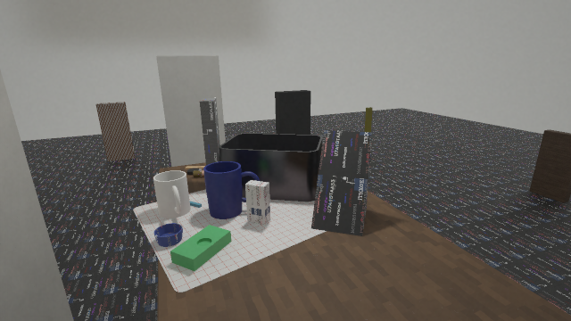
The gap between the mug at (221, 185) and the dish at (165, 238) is 3.2in.
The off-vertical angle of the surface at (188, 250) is 90°.
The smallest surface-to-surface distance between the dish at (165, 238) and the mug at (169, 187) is 1.5in.
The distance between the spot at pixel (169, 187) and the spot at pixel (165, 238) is 5.1in.
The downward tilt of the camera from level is 18°.
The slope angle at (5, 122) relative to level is 90°.
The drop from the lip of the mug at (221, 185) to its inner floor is 4.1in.
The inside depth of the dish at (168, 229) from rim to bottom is 0.7in.
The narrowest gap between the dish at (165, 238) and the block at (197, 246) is 1.3in.
